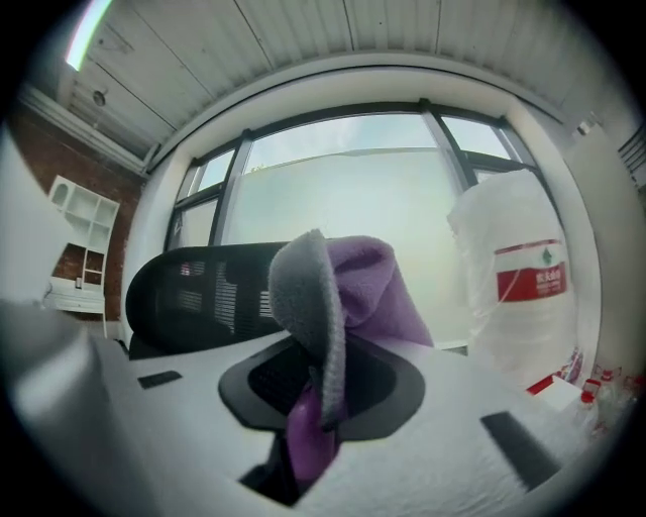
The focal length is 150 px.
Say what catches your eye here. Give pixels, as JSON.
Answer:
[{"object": "purple cloth", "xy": [347, 287]}]

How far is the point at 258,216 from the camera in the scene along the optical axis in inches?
41.96

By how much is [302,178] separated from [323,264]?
3.644ft

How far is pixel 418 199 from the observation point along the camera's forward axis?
797mm

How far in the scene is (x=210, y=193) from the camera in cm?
120.7

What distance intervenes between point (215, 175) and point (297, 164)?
3.779 feet

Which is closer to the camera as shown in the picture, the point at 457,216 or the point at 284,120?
the point at 457,216

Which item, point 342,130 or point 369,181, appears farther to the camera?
point 342,130

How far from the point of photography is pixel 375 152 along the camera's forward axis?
3.028 feet

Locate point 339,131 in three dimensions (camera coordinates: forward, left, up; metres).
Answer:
(1.083, -0.143, 1.033)

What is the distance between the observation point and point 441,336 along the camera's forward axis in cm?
63.1

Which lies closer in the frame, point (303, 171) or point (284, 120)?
point (303, 171)

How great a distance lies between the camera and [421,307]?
2.269ft

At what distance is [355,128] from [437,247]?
112.6cm

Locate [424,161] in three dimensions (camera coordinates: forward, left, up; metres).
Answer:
(0.825, -0.690, 0.629)

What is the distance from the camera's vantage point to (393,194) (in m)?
0.84

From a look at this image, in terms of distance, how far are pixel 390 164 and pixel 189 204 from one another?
6.501 feet

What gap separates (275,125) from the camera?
1241 mm
